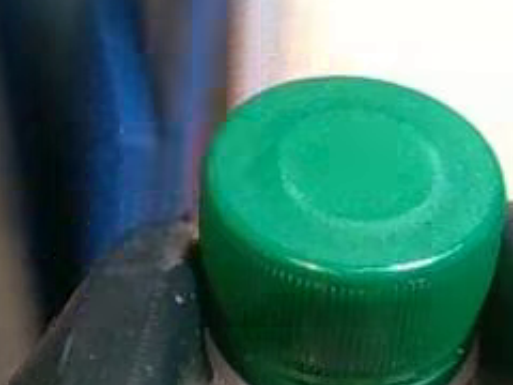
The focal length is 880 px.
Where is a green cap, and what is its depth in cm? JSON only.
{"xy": [353, 204], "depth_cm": 7.6}
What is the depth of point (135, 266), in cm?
8.1
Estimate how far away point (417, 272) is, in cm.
7.1
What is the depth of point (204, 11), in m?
0.44
